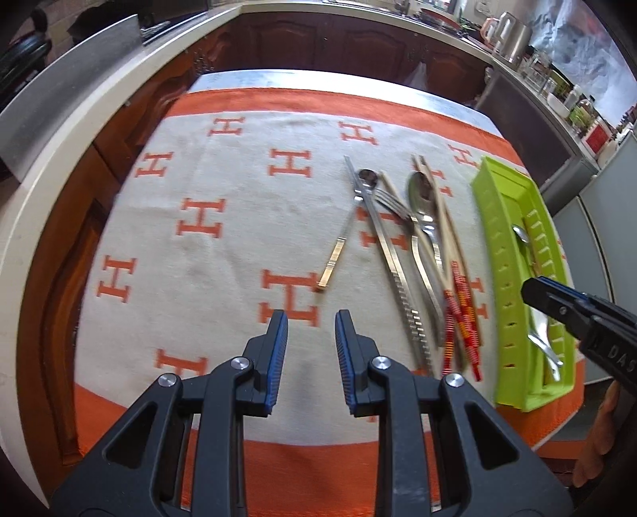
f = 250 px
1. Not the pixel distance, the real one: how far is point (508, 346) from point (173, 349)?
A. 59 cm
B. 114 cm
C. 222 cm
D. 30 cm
D
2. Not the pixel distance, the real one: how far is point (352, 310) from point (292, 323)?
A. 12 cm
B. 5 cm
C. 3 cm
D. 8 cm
B
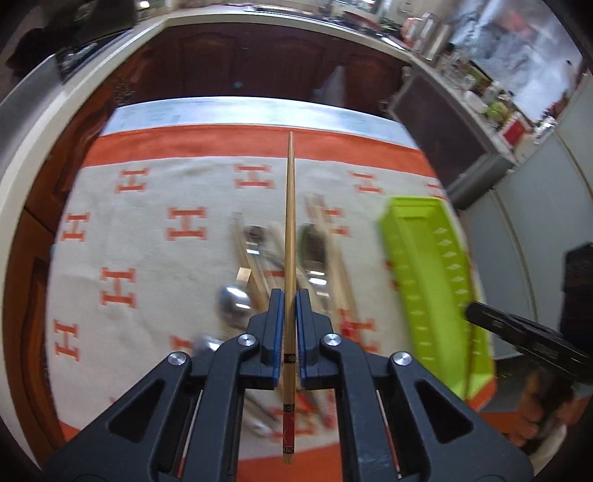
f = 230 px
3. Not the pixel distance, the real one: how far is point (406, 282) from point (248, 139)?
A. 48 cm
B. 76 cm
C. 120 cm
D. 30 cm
D
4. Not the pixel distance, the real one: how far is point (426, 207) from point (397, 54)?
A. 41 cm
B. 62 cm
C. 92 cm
C
